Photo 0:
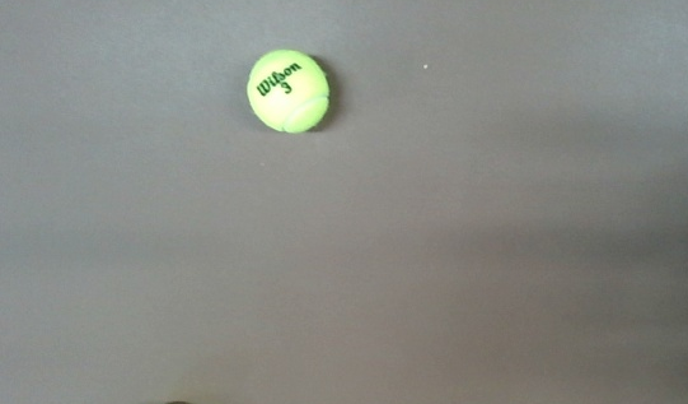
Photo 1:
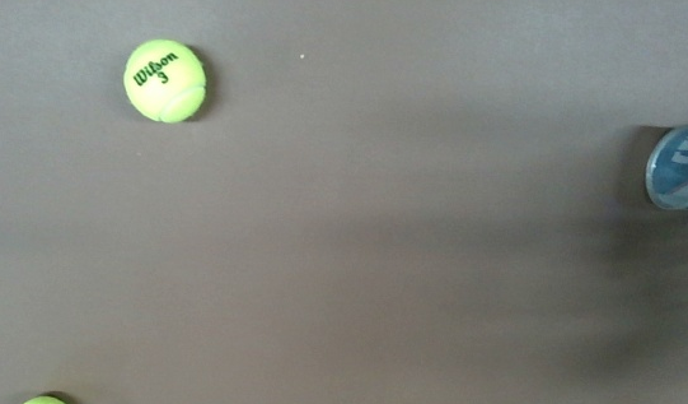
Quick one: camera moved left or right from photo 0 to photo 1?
right
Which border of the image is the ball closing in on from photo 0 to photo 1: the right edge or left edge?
left edge
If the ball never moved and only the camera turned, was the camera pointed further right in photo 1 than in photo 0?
yes
